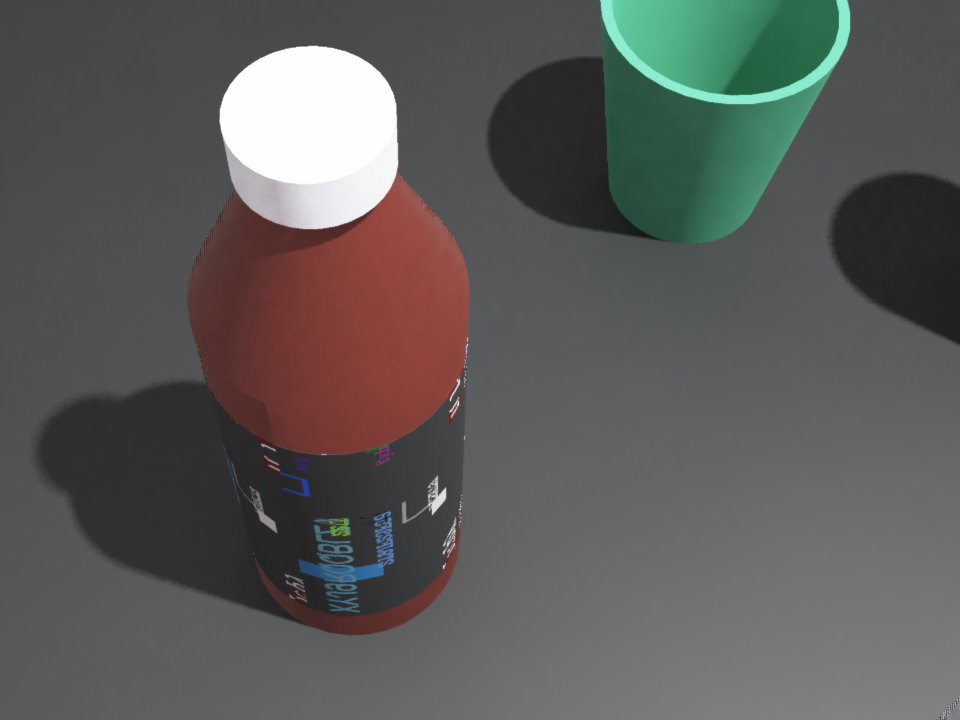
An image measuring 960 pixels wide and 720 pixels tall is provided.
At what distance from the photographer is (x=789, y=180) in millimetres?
475

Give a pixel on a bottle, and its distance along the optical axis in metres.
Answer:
(334, 346), 0.275 metres

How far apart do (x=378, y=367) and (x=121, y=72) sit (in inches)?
9.90

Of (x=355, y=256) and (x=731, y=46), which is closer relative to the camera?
(x=355, y=256)

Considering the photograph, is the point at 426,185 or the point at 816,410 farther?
the point at 426,185

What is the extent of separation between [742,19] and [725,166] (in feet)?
0.18

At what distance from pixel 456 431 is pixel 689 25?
181mm

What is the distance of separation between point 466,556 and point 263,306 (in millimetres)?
153

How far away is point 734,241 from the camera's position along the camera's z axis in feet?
1.52

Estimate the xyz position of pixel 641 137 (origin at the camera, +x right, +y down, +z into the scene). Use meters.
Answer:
(0.046, -0.063, 0.418)

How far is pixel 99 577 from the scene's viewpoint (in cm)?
40.1

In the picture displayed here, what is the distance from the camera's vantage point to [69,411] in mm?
426

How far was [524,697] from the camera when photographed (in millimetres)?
387

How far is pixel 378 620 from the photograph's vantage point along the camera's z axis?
0.39 m

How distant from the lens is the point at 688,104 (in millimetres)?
392

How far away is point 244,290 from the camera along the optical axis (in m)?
0.27

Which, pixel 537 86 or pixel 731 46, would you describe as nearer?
pixel 731 46

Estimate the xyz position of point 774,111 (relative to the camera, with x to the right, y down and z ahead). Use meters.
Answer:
(0.079, -0.067, 0.394)
